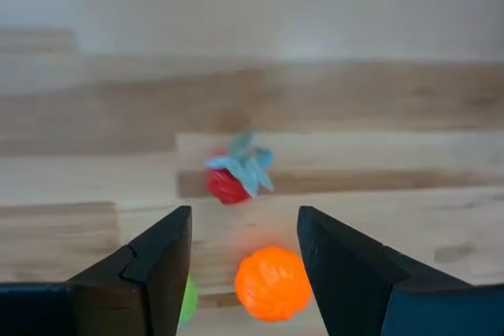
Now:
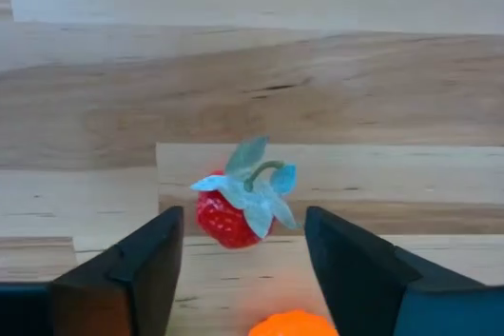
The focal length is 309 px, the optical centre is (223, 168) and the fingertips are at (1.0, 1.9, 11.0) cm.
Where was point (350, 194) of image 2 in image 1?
[307, 165]
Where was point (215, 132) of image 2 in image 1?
[217, 127]
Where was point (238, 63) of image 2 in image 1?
[234, 80]
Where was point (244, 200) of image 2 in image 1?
[240, 173]
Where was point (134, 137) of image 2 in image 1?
[160, 132]
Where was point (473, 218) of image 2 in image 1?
[391, 179]
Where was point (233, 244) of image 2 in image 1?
[231, 201]
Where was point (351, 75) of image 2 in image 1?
[310, 87]
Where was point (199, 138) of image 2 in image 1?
[206, 131]
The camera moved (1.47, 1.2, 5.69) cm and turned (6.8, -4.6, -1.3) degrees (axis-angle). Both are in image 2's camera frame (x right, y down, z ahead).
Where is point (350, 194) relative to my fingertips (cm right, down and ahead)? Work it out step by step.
In image 1: (307, 165)
Lens distortion: small, but the shift is too small to rely on once the turn is undone
Depth ≈ 13.8 cm
Right of the camera = (x − centre x) × depth ÷ focal length = (350 − 223) × 13.8 ÷ 309 = 5.7 cm
Down from the camera = (y − centre y) × depth ÷ focal length = (194 − 168) × 13.8 ÷ 309 = 1.2 cm
From the fingertips = (right, down, depth) − fingertips = (5.7, 1.2, 13.8) − (1.0, 1.9, 11.0) = (4.7, -0.7, 2.8) cm
Between the fingers? no
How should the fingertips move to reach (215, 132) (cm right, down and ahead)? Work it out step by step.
In image 1: (217, 127)
Lens distortion: small
Without the rotation = (217, 127) rotated by (-6.8, 4.6, 1.3) degrees = (242, 164)
Disparity in y = 164 − 132 = 32 px
Pixels from centre = 164 − 168 = -4 px
Depth = (focal length × move down − pixels from centre × move ahead) ÷ disparity = (309 × 1.2 − (-4) × 5.69) ÷ 32 = (370.8 − (-22.76)) ÷ 32 = 393.56 ÷ 32 = 12.3 cm
Right of the camera = (x − centre x) × depth ÷ focal length = (215 − 223) × 12.3 ÷ 309 = -0.3 cm
Down from the camera = (y − centre y) × depth ÷ focal length = (132 − 168) × 12.3 ÷ 309 = -1.4 cm
From the fingertips = (right, down, depth) − fingertips = (-0.3, -1.4, 12.3) − (1.0, 1.9, 11.0) = (-1.3, -3.3, 1.3) cm
Between the fingers? no
